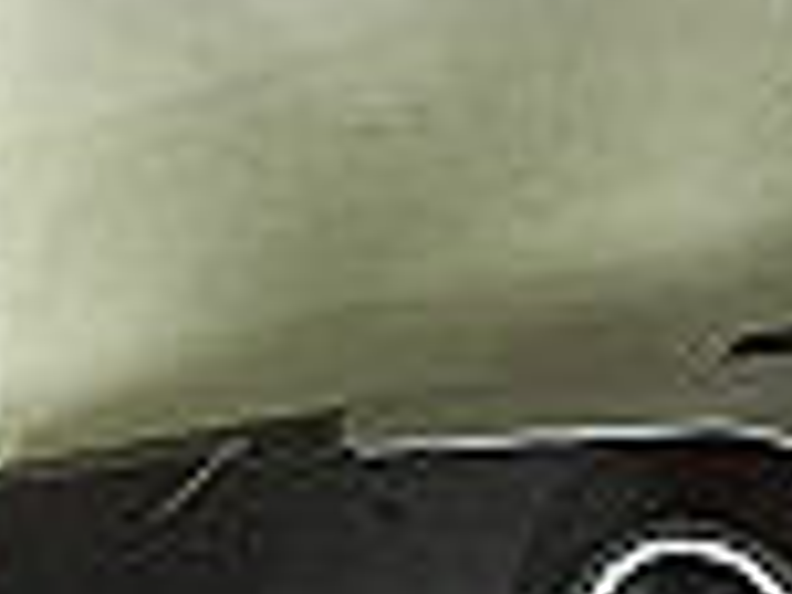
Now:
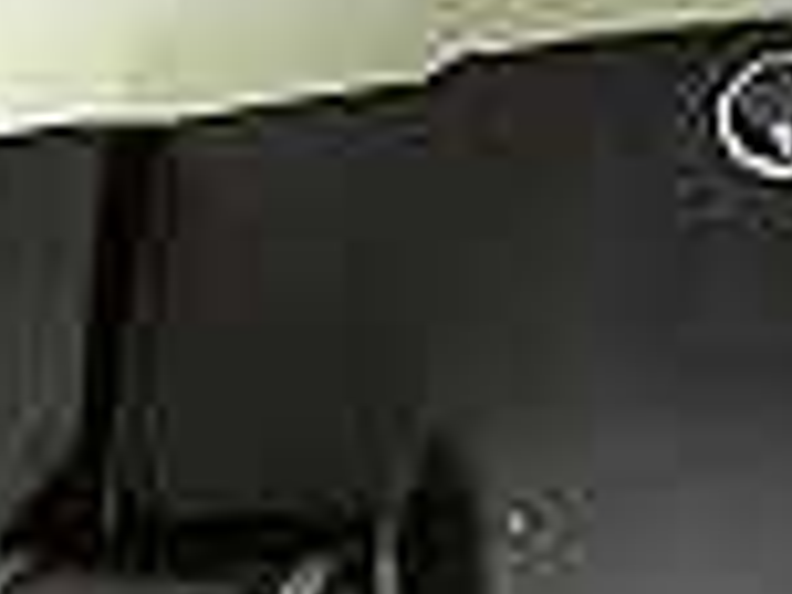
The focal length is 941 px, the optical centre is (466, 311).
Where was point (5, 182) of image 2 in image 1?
out of view
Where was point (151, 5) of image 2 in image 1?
[24, 234]
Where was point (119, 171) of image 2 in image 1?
out of view
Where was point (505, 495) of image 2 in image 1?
out of view
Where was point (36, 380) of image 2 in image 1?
out of view
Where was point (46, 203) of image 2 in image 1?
out of view
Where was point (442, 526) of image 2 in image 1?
out of view
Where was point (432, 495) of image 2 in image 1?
out of view
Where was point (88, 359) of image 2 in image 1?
out of view
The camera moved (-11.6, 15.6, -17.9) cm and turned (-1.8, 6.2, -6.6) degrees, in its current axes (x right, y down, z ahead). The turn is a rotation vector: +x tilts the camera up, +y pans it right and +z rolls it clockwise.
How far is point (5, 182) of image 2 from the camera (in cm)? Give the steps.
Match in image 1: out of view, so can't triangulate
Depth by eye ≈ 55.1 cm
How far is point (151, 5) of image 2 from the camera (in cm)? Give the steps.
Match in image 1: (24, 234)
Lens distortion: small
With the camera's turn undone = (24, 234) rotated by (1.8, -6.2, 6.6) degrees = (-95, 139)
Disparity in x = -95 − 151 = -246 px
Pixels from centre = -95 − 466 = -561 px
Depth = (focal length × move right − pixels from centre × move ahead) ÷ disparity = (941 × (-11.6) − (-561) × (-17.9)) ÷ (-246) = (-10915.6 − 10041.9) ÷ (-246) = -20957.5 ÷ (-246) = 85.2 cm
